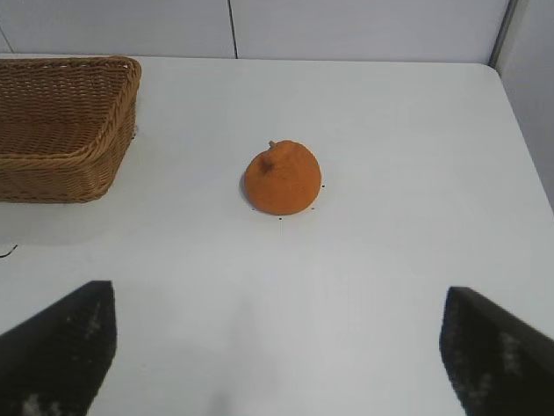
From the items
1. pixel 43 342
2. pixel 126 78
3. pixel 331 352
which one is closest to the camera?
pixel 43 342

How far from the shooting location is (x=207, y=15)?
716mm

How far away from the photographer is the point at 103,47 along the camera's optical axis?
772mm

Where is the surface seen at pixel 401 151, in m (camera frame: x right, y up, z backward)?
(0.163, 0.073, -0.586)

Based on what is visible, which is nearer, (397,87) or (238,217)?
(238,217)

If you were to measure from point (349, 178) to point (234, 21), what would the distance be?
351 mm

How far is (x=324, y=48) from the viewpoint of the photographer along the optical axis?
29.29 inches

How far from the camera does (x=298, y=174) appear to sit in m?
0.484

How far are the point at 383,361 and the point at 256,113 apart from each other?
394mm

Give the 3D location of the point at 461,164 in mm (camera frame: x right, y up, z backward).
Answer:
(232, 55, -568)

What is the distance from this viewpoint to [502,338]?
0.095 meters

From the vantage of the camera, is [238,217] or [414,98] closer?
[238,217]

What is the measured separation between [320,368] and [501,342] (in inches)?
12.12

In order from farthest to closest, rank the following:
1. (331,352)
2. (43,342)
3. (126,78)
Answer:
(126,78) > (331,352) > (43,342)

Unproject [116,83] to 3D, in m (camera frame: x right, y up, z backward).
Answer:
(-0.211, 0.164, -0.593)

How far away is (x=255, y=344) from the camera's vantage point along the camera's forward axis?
39.9cm

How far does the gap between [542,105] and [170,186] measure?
49.5cm

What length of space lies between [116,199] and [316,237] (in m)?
0.237

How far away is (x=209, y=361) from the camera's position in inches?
15.32

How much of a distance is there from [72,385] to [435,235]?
0.441 m

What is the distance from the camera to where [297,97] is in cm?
68.1

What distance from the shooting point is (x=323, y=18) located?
2.316 ft
